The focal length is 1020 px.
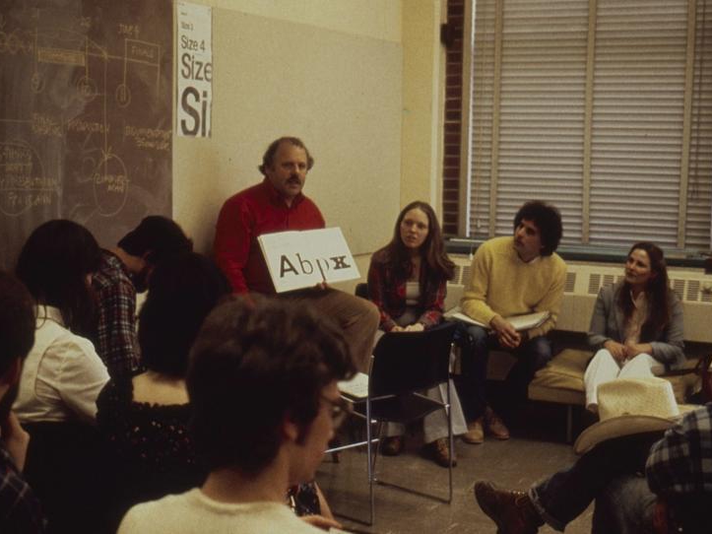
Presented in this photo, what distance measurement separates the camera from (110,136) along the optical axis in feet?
14.3

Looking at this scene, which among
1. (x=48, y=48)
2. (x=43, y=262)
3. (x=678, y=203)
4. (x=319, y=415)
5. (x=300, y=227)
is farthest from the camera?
(x=678, y=203)

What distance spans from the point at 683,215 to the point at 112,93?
12.2ft

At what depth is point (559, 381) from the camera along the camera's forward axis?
5.50 metres

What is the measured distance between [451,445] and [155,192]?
178 centimetres

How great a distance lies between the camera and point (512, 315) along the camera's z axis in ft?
19.0

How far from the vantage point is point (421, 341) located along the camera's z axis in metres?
4.38

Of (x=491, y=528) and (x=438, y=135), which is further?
(x=438, y=135)

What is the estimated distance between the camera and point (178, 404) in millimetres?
2226

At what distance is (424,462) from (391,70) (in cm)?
265

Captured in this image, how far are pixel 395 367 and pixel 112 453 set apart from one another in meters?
2.14

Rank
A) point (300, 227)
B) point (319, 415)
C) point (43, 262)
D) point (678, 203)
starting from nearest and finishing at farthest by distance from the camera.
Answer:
point (319, 415) → point (43, 262) → point (300, 227) → point (678, 203)

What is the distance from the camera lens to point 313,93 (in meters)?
5.78

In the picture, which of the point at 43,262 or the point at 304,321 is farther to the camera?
the point at 43,262

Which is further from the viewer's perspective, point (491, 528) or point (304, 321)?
point (491, 528)

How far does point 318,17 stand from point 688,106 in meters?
2.37

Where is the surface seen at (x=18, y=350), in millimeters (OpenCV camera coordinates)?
(-596, 147, 1805)

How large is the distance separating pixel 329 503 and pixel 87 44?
2218mm

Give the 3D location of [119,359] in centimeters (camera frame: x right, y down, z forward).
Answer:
(-81, 32, 350)

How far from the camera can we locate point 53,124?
13.2 ft

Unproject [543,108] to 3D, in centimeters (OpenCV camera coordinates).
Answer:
(123, -104, 666)

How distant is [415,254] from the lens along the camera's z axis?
5.64 meters

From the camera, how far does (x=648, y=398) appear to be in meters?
3.38
